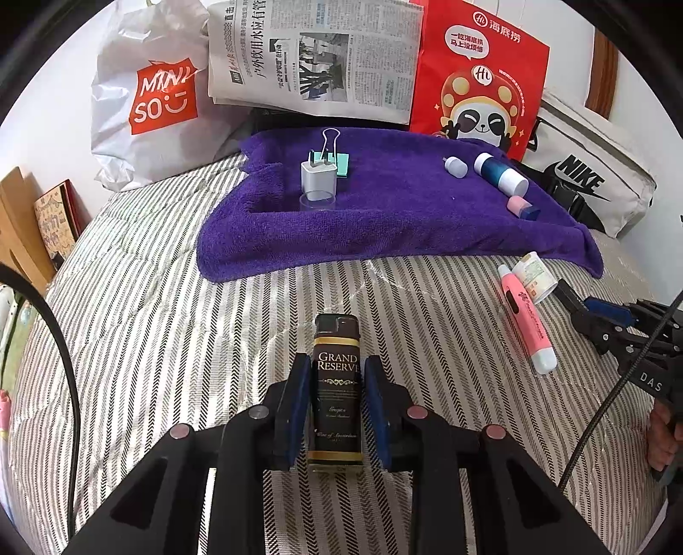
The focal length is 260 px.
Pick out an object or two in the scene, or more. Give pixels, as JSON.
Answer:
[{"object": "white Miniso bag", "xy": [158, 103]}, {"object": "newspaper", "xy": [311, 60]}, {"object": "red panda bag", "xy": [477, 77]}]

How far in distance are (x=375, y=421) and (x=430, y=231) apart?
128mm

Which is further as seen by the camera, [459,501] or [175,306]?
[175,306]

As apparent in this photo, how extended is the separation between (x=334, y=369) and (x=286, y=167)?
22.3 centimetres

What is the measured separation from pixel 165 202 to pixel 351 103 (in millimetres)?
249

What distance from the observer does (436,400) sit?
11.7 cm

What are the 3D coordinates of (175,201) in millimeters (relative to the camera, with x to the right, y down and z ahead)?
(-174, -102, 230)

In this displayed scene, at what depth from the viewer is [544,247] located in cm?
18.2

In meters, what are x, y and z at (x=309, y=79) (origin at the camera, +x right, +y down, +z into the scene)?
(-0.033, -0.257, 0.231)

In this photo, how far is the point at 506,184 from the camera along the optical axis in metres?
0.253

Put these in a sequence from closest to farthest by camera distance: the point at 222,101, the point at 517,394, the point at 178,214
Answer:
1. the point at 517,394
2. the point at 222,101
3. the point at 178,214

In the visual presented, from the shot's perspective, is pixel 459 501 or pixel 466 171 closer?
pixel 459 501

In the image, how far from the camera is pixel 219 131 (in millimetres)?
255

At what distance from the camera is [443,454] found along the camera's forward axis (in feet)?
0.190

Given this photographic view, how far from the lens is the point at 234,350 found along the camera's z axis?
0.131 metres

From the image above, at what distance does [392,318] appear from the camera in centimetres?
14.9

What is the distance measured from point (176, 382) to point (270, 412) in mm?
72

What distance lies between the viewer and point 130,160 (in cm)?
21.7
